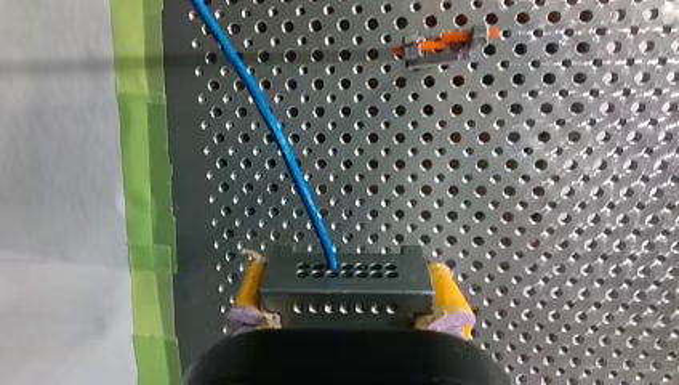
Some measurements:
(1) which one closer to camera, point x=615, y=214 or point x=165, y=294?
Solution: point x=615, y=214
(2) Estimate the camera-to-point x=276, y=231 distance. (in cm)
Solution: 39.4
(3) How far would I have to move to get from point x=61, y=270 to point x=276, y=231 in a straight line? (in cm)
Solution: 20.8
